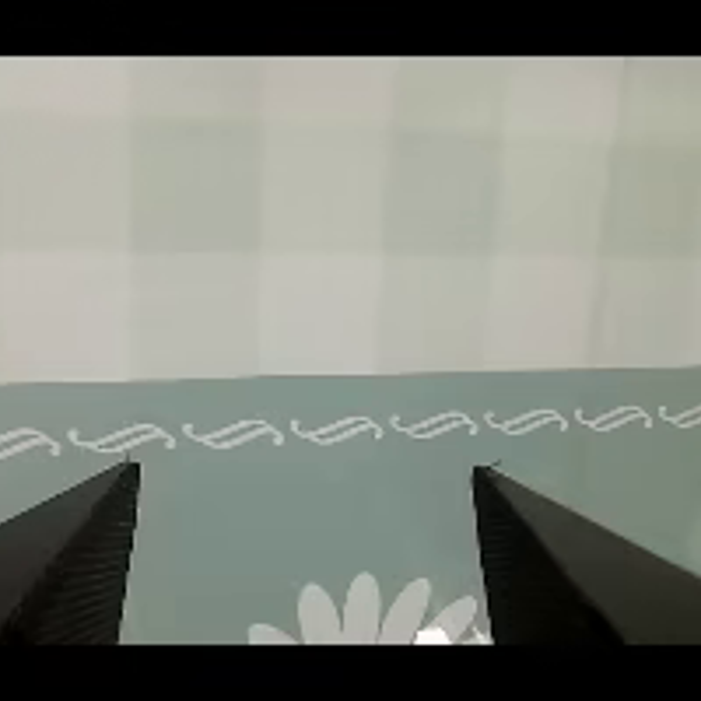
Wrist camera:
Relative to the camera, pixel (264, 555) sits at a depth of 28.0 centimeters.
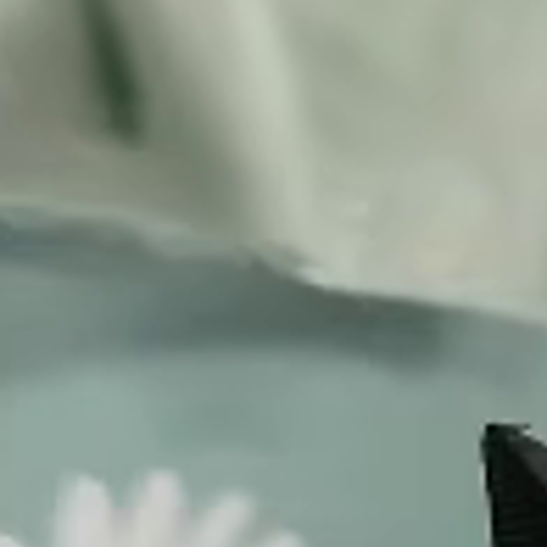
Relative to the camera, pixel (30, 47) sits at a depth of 25.1 centimeters.
